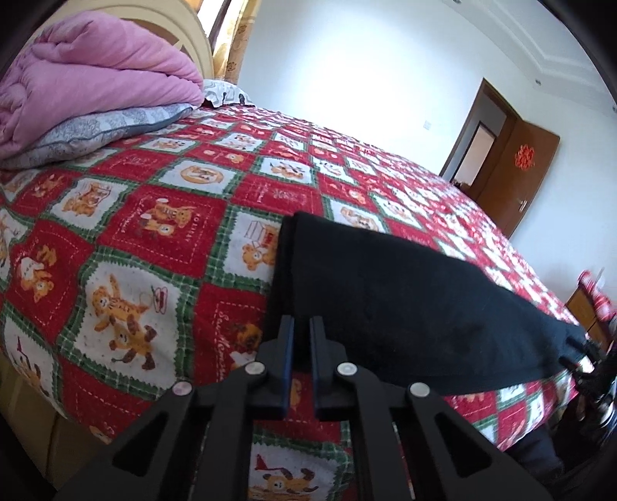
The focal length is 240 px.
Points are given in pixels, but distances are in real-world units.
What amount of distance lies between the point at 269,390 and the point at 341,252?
0.121m

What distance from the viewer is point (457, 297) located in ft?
0.647

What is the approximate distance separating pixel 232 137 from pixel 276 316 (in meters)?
0.439

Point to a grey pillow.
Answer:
(100, 129)

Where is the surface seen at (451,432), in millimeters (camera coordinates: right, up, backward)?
(46, -52, -47)

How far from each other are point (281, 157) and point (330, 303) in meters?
0.305

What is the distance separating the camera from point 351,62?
161.6 cm

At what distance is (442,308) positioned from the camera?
18.0cm

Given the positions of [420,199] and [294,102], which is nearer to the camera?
[420,199]

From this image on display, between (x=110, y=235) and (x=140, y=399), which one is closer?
(x=140, y=399)

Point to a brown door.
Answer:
[517,174]

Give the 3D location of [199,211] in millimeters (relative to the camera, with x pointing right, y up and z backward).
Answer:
(-90, 46, -193)

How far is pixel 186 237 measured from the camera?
0.166 meters

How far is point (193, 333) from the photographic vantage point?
121 mm

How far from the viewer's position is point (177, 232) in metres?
0.166

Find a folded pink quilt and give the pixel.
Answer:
(89, 77)

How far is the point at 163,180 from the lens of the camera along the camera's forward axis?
0.682ft

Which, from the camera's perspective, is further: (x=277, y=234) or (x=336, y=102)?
(x=336, y=102)

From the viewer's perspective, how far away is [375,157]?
33.78 inches

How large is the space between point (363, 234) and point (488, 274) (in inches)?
14.54
